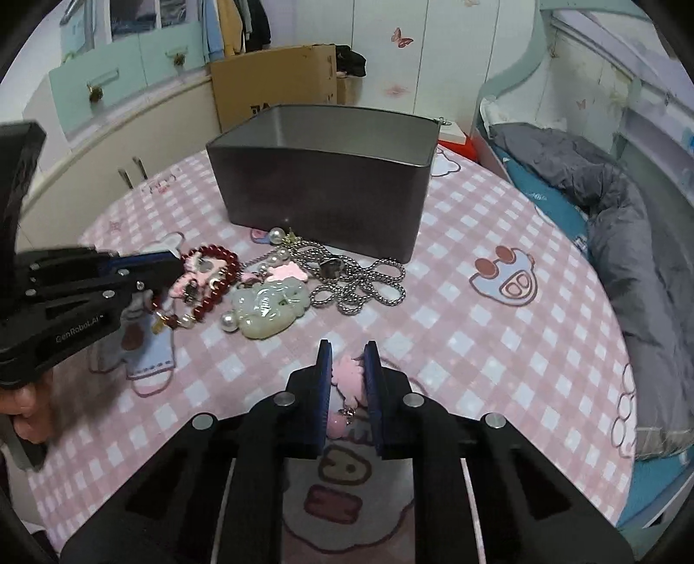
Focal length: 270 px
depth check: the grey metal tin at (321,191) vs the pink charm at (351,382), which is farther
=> grey metal tin
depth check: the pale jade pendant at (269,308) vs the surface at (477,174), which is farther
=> surface at (477,174)
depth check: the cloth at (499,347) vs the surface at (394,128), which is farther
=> surface at (394,128)
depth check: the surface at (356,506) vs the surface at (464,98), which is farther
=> surface at (464,98)
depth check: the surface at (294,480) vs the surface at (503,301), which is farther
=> surface at (503,301)
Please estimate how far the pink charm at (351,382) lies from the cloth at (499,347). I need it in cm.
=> 8.4
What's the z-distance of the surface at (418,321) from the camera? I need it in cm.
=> 14.1
